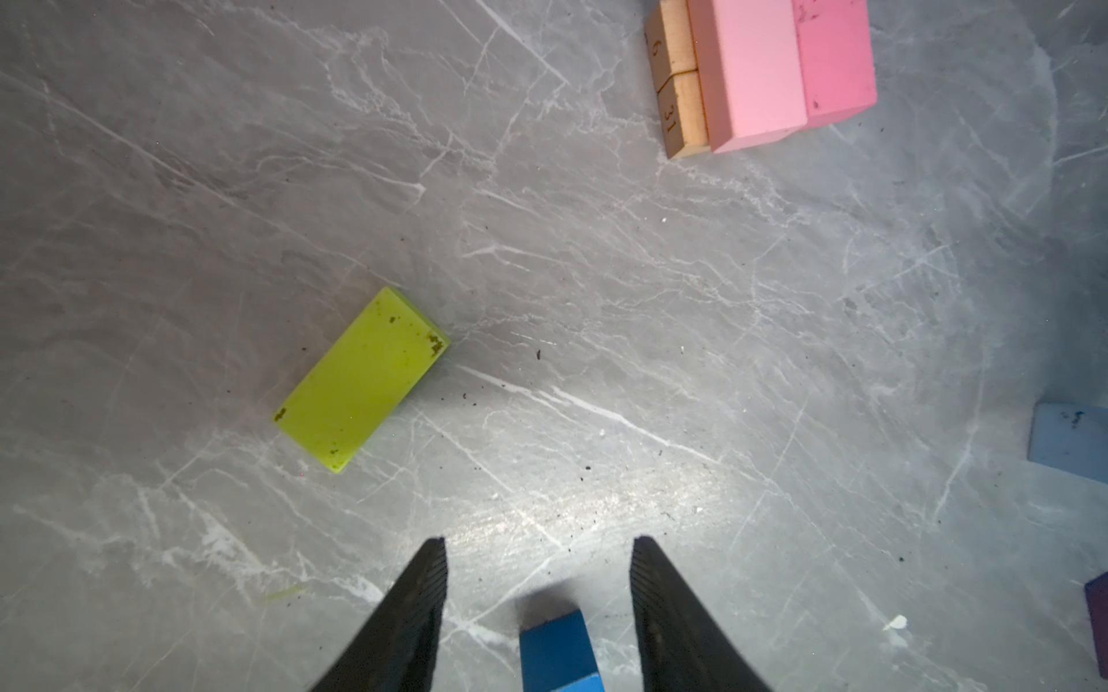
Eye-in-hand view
The physical width of the lime-green bar comes out to 30 mm.
In real life, the lime-green bar is about 62 mm long.
Going straight from the dark-blue cube at (x=557, y=653) to the lime-green bar at (x=361, y=378) covers 130 mm.
The distance from the camera to the dark-blue cube is 159 mm.
The grey marble table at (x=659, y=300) and the lime-green bar differ in depth, and the closer of them is the lime-green bar.
